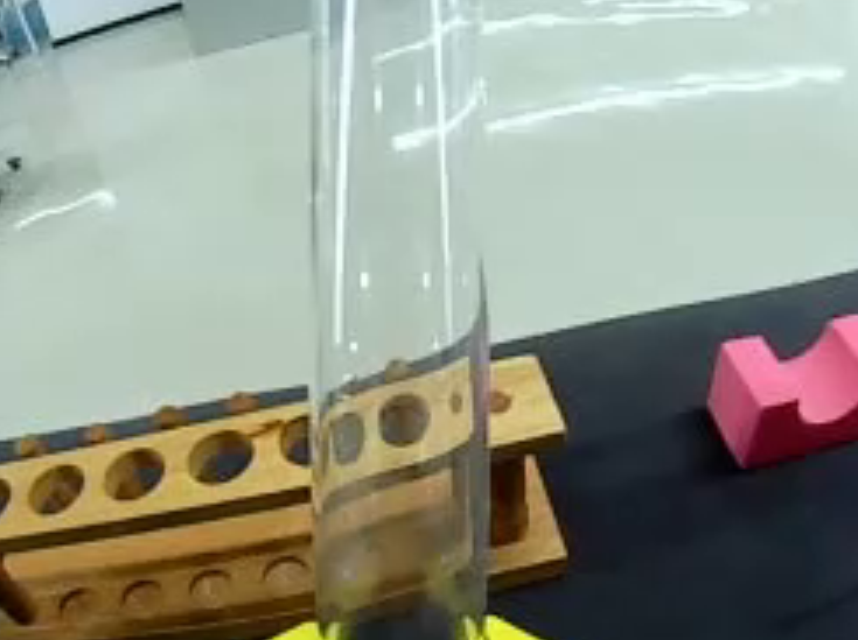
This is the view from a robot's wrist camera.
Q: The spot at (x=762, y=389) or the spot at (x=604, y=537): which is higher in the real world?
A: The spot at (x=762, y=389)
